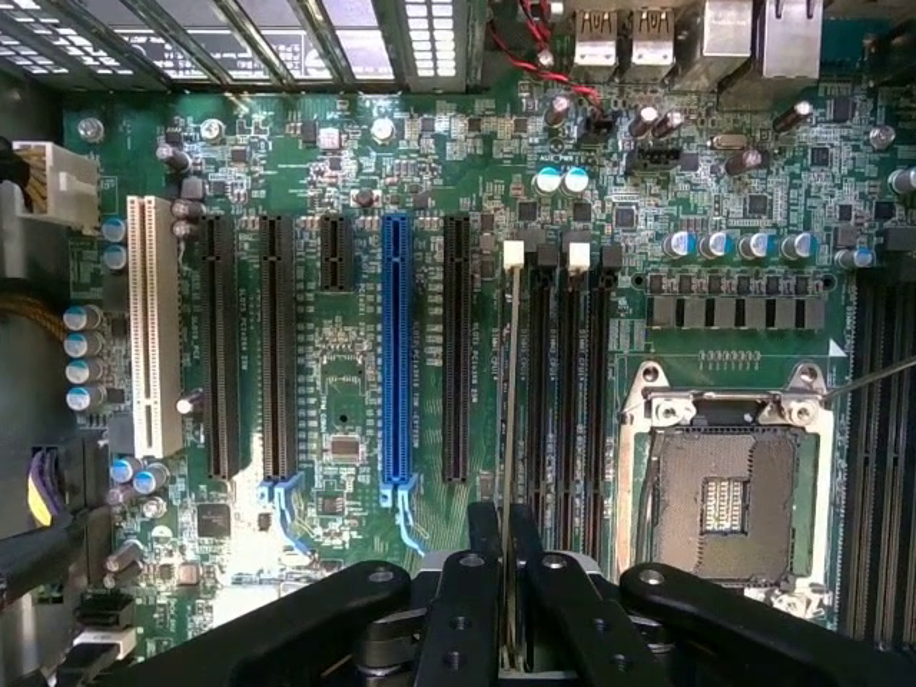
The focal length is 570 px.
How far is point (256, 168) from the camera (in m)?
0.19
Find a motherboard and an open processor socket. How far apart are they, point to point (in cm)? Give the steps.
Motherboard: at (358, 415), depth ≈ 19.9 cm
Open processor socket: at (722, 493), depth ≈ 19.9 cm
Gap across the image ≈ 13.2 cm
Depth gap = 19.9 - 19.9 = 0.0 cm
Distance = √(gap across the image² + depth gap²) = √(13.2² + 0.0²) = 13.2 cm
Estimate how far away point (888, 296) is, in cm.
19.3
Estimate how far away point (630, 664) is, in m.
0.07
